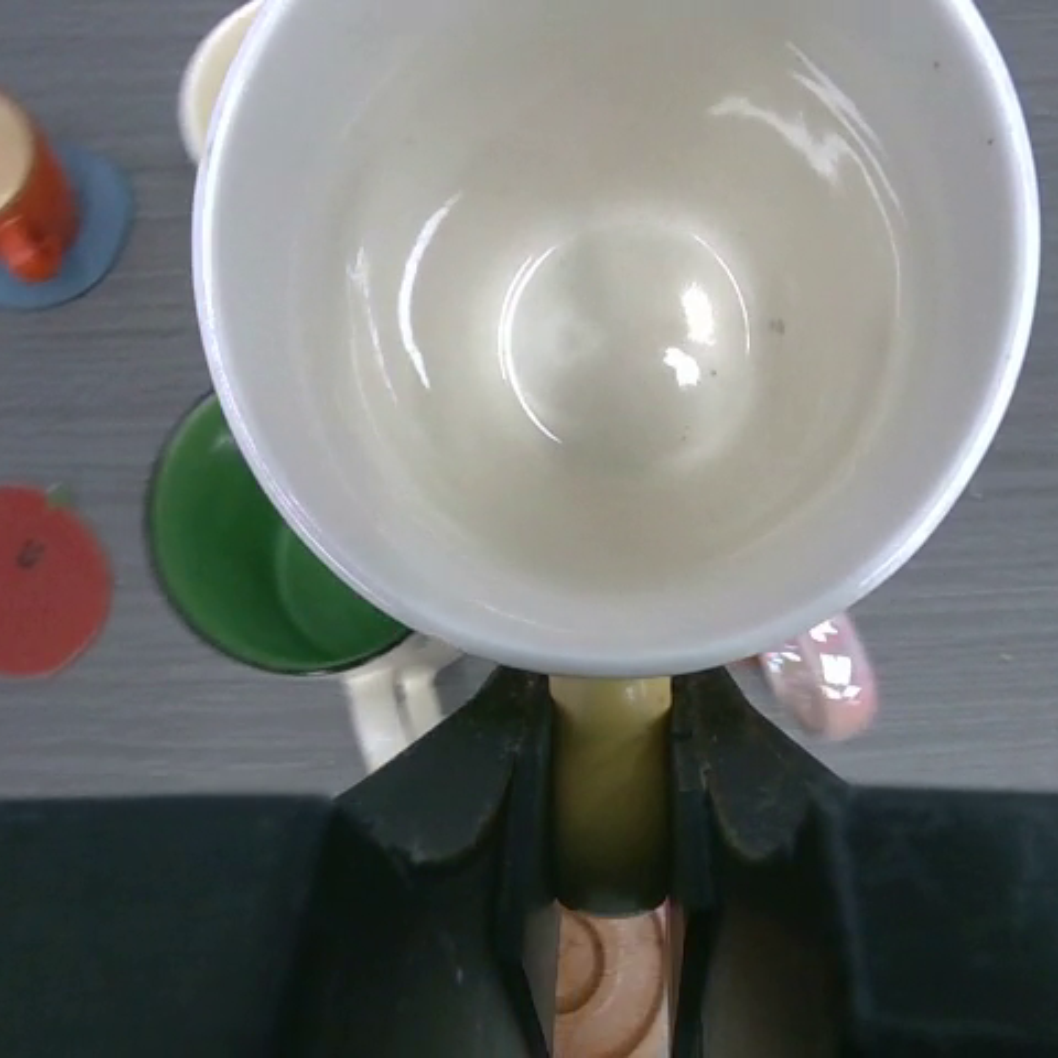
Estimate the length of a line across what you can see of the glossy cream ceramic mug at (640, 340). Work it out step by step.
Actual size ≈ 7.8 cm
Endpoints: (206, 340), (1026, 340)
Size in the image = 1026 - 206 = 820 px
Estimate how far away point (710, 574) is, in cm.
10.8
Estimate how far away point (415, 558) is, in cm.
10.2
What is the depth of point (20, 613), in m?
0.400
